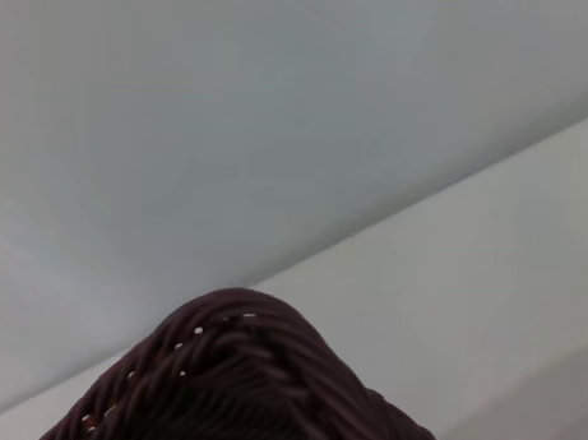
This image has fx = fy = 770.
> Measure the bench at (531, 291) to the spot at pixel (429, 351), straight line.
6.3 cm
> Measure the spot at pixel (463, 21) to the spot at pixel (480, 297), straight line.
14.2 cm
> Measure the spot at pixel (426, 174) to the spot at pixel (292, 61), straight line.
12.3 cm
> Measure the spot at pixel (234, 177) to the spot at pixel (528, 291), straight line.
19.7 cm
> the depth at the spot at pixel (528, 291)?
38.5 cm
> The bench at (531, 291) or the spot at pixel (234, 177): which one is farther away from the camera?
the spot at pixel (234, 177)
